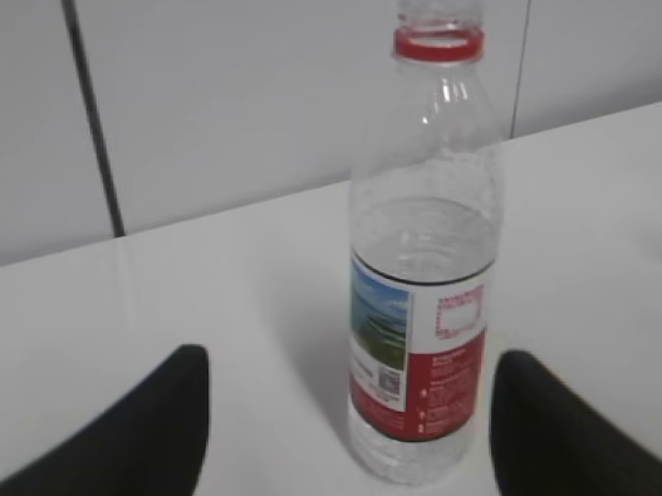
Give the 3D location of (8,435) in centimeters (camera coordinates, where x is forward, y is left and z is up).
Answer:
(33.4, 16.7, -9.7)

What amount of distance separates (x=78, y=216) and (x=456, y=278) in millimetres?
354

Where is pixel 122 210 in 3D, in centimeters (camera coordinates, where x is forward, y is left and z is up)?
(49.9, 16.7, 3.0)

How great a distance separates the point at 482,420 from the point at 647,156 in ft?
1.256

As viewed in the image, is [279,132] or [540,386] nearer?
[540,386]

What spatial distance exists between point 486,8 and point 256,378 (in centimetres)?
39.4

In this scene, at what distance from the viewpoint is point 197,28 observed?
451 mm

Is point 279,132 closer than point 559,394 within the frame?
No

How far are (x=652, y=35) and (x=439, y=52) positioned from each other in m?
0.577

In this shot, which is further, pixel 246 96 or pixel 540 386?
pixel 246 96

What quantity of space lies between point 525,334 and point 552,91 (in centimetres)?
35.4

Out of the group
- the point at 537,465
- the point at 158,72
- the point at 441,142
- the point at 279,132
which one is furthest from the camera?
the point at 279,132

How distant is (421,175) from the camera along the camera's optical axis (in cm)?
22.4

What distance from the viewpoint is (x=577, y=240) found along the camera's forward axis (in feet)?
1.536

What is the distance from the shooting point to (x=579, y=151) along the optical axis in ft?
1.966

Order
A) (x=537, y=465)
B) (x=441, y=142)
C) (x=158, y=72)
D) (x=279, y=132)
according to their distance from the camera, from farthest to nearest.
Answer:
(x=279, y=132) → (x=158, y=72) → (x=441, y=142) → (x=537, y=465)

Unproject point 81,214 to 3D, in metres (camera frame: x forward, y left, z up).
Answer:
(0.488, 0.194, 0.027)

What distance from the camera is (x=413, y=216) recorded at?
0.757 feet

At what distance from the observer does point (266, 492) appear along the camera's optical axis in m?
0.298

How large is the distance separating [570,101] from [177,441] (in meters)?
0.654

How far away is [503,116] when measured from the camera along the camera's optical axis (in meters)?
0.625

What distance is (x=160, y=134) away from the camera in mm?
480

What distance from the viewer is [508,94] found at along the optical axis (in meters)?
0.613
